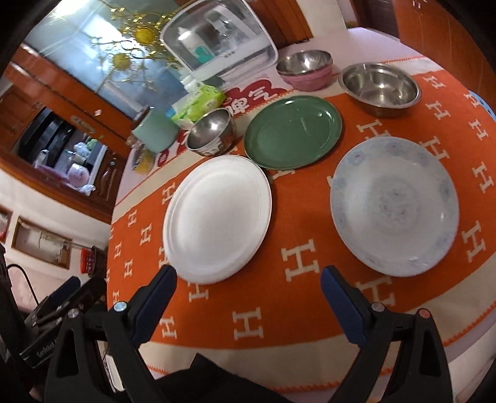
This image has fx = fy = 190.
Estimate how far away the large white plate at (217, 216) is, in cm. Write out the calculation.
Physical size ~ 22.5 cm
Opposite edges: (186, 280), (247, 158)
Size in the image = sqrt((247 - 186)**2 + (280 - 158)**2) = 136 px
Distance from the camera = focal length * physical size / size in the image = 190 * 22.5 / 136 = 31.4 cm
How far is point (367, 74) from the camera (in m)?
0.229
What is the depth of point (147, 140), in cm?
46.6
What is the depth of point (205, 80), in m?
0.441
